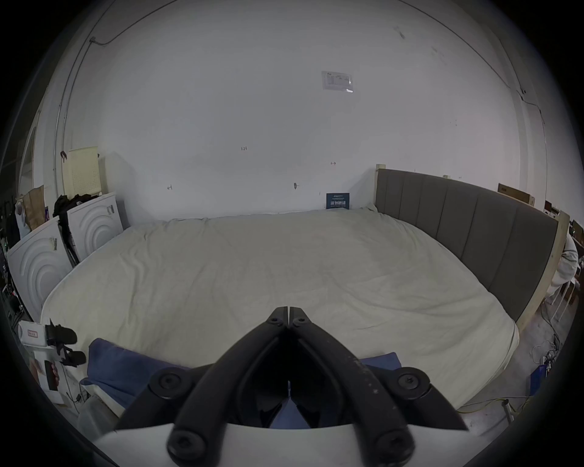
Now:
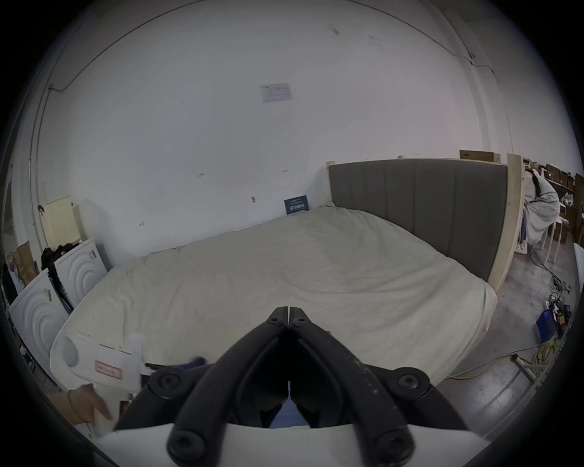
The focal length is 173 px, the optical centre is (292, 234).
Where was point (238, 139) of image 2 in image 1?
[292, 120]
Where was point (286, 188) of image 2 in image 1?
[331, 181]
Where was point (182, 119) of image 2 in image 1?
[234, 88]
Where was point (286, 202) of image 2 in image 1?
[328, 195]
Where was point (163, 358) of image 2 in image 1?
[178, 351]
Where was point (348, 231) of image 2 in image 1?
[396, 242]
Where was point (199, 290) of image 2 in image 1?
[230, 274]
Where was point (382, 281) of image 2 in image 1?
[433, 304]
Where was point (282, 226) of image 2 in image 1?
[323, 221]
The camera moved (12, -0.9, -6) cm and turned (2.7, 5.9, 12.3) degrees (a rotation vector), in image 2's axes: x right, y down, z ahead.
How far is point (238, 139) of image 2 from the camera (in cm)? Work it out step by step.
In image 1: (292, 120)
Lens distortion: too large to triangulate
Estimated depth: about 107.1 cm
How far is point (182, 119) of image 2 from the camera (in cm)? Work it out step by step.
In image 1: (234, 88)
Lens distortion: too large to triangulate
Estimated depth: about 91.5 cm
